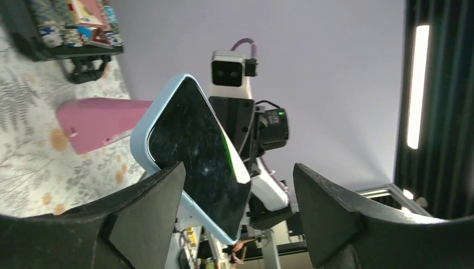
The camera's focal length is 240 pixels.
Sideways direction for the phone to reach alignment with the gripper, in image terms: right.
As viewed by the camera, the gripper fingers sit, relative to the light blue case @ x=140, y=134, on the right.
